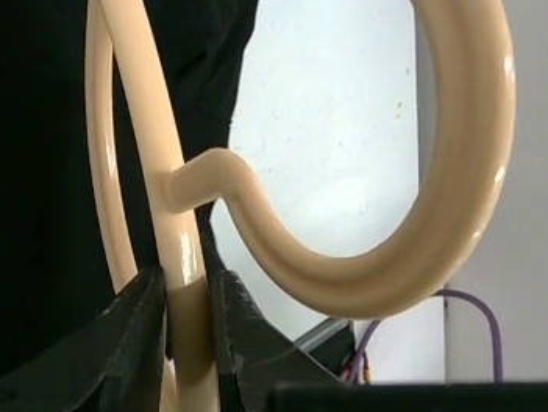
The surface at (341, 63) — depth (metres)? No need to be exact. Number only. 0.54
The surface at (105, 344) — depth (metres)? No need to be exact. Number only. 0.09
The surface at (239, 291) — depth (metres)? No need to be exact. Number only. 0.13
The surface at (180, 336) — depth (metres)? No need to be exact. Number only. 0.13
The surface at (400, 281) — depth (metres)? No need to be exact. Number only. 0.10
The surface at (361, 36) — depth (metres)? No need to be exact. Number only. 0.56
